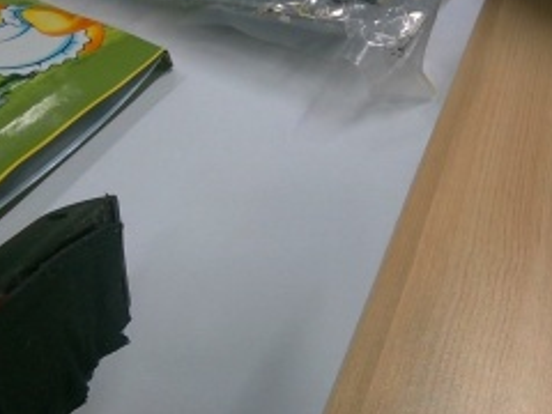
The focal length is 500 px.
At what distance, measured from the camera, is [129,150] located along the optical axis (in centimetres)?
19.1

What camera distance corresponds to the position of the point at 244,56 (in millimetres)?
237

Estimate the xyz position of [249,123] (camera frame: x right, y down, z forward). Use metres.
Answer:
(-0.010, -0.034, 0.204)

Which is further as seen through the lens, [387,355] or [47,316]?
[387,355]

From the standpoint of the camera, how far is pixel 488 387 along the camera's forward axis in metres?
0.152

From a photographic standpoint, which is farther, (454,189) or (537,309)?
(454,189)

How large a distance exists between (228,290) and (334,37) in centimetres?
14.6

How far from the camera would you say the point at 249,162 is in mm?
189

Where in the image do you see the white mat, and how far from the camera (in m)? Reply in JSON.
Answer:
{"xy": [265, 226], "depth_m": 0.169}

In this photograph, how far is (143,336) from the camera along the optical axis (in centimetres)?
14.2

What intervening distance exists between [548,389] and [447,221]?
7.1 cm

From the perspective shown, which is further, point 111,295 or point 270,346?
point 270,346

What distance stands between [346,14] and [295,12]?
24 millimetres

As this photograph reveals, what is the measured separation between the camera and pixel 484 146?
22.9cm

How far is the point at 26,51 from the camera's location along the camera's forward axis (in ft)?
0.637

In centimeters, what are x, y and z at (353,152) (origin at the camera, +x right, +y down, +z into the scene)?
(3.0, -2.1, 19.5)

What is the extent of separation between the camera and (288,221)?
17.1 cm

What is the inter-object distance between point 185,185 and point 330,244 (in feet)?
0.184
